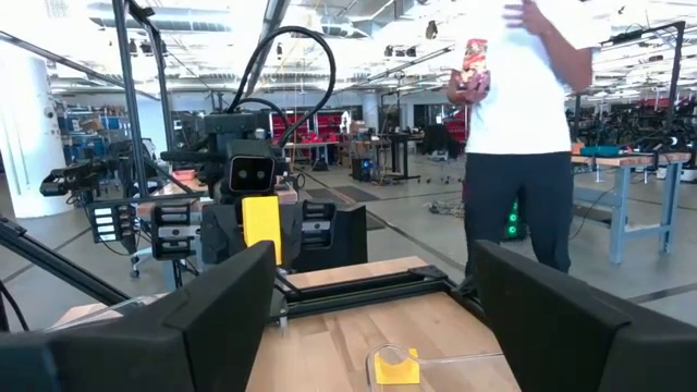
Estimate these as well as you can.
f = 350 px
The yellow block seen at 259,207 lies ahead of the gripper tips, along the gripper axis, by 0.182 meters.
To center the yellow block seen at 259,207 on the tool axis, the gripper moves 0.086 meters to the left and 0.062 meters down.
